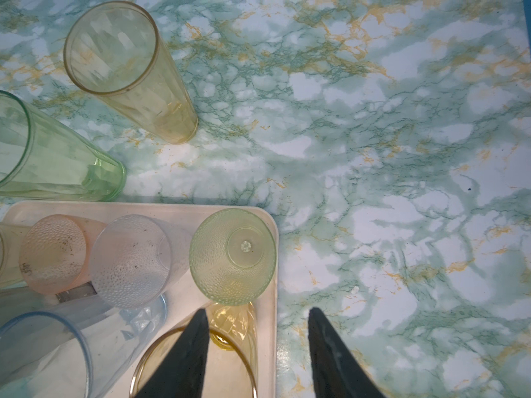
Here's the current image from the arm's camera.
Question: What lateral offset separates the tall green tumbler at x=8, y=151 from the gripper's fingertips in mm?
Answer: left by 239 mm

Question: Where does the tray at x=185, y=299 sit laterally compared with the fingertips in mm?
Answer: left by 90 mm

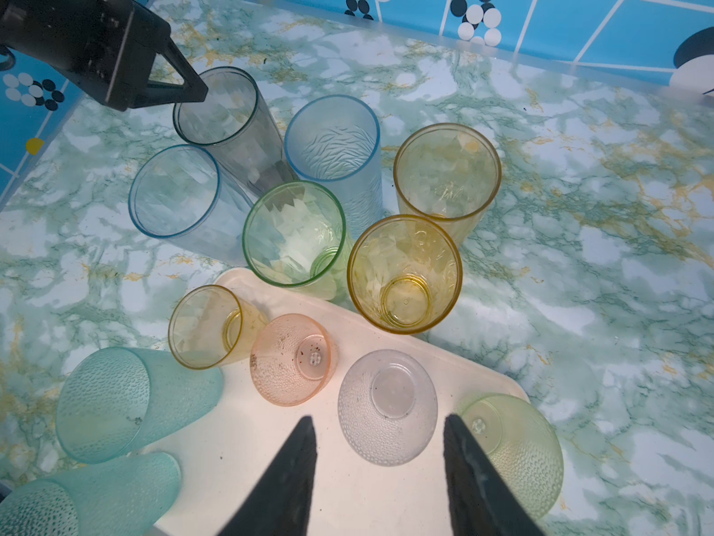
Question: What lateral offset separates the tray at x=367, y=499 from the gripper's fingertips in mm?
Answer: left by 9 mm

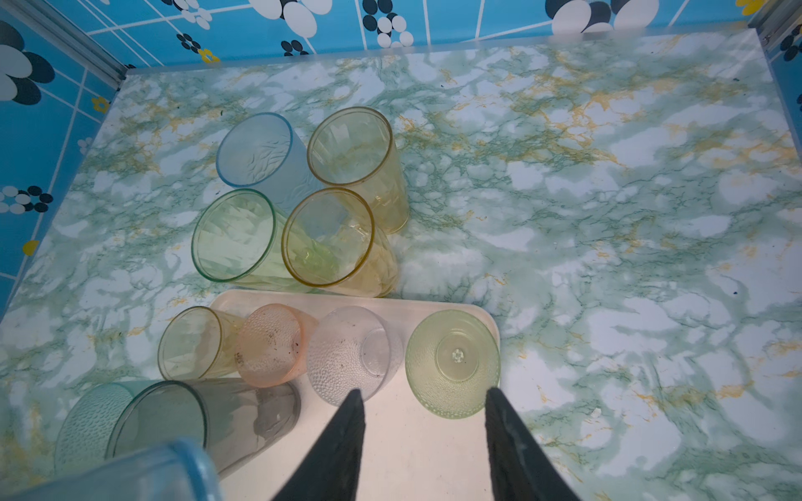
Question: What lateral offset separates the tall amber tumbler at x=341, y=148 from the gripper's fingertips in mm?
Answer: left by 83 mm

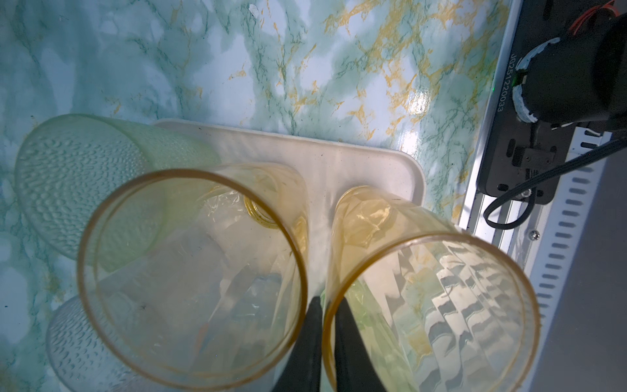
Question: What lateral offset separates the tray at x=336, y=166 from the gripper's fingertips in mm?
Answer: right by 11 mm

